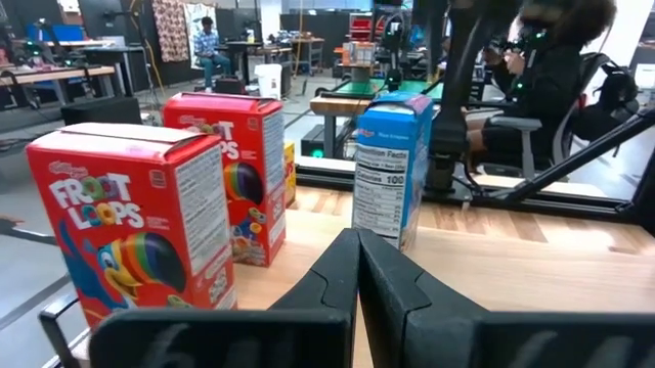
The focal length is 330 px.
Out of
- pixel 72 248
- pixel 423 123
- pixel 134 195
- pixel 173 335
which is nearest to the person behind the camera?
pixel 173 335

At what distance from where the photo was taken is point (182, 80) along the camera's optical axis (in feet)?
14.861

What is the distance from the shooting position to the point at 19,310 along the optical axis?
1436 mm

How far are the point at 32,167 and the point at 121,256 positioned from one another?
55mm

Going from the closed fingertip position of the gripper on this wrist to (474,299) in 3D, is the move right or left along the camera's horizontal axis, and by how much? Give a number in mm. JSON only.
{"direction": "right", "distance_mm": 93}

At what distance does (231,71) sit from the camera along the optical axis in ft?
15.360

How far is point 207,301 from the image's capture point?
17.0cm

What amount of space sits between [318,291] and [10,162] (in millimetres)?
4048

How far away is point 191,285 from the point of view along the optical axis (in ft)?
0.513

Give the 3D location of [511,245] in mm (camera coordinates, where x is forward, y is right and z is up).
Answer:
(298, 164, -53)

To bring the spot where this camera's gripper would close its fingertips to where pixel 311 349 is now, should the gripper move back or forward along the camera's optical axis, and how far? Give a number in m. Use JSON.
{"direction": "back", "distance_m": 0.074}

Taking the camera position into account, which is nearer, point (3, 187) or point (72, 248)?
point (72, 248)

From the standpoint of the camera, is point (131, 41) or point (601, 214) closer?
point (601, 214)

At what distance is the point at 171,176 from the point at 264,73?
16.848 ft

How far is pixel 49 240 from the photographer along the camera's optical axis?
6.258ft

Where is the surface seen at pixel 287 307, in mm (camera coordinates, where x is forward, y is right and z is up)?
(58, -8, -21)

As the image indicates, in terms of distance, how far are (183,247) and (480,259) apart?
23.6 cm

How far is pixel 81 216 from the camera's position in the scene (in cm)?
15.5

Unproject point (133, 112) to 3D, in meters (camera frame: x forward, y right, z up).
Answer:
(2.956, -1.768, 0.671)

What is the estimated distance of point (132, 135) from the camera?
147mm

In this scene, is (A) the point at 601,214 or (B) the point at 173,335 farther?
(A) the point at 601,214

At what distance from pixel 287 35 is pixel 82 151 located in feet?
16.676

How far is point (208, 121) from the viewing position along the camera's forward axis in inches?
8.14

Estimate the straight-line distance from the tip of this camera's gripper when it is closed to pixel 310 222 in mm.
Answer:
221

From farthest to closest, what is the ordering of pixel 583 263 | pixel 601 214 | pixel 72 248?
pixel 601 214, pixel 583 263, pixel 72 248

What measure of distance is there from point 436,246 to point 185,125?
0.224m

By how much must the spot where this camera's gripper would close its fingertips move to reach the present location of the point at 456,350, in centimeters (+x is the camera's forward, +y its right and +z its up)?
(-6.8, 0.6, -0.2)
